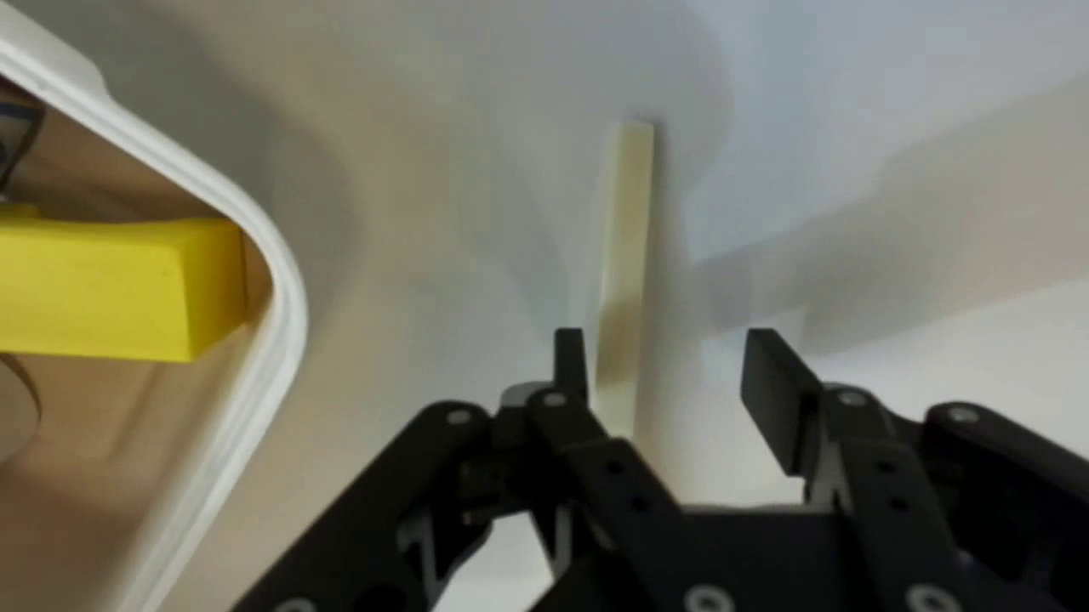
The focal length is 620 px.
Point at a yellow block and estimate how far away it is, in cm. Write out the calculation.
Pixel: (119, 290)
Opposite edges: (116, 357), (124, 224)
Apparent size = sqrt((124 - 116)^2 + (357 - 224)^2) = 133 px
True size ≈ 3.1 cm
Distance = focal length * true size / apparent size = 620 * 3.1 / 133 = 14.5 cm
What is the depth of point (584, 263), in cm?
17.4
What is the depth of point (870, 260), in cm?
17.5
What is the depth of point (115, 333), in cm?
14.4
